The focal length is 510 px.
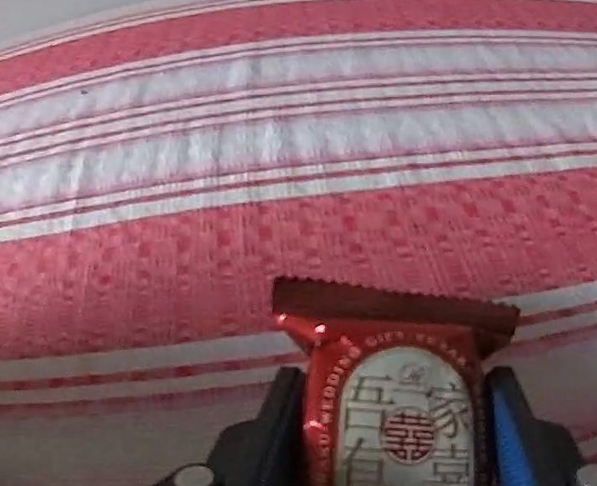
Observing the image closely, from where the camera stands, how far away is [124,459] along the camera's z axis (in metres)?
0.130

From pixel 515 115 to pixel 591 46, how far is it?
0.358ft

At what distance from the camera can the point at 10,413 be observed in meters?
0.141

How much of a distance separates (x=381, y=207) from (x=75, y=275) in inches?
4.52

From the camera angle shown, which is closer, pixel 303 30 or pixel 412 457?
pixel 412 457

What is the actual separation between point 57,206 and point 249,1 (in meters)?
0.192

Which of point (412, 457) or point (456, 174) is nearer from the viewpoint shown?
point (412, 457)

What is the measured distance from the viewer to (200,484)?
0.076 metres

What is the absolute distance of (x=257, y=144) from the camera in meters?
0.212

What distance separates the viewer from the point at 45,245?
18.7cm

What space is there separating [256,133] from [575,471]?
0.182 meters

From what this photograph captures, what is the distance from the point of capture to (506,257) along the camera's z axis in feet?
0.535

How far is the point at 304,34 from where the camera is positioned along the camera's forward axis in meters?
0.274

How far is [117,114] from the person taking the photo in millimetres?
240

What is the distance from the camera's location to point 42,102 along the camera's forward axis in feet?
0.852

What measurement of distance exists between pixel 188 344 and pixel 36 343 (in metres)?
0.058

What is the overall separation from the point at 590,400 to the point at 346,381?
8.1cm

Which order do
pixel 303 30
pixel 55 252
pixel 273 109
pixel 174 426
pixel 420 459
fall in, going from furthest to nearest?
1. pixel 303 30
2. pixel 273 109
3. pixel 55 252
4. pixel 174 426
5. pixel 420 459

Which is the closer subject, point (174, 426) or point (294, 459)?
point (294, 459)

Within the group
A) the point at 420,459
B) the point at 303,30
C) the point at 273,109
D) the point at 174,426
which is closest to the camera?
the point at 420,459

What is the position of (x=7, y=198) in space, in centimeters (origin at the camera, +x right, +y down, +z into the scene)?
(-13.6, -2.1, 20.9)

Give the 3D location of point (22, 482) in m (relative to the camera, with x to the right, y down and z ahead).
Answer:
(-0.086, 0.069, 0.126)

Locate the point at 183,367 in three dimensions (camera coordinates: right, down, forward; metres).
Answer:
(-0.035, 0.036, 0.148)
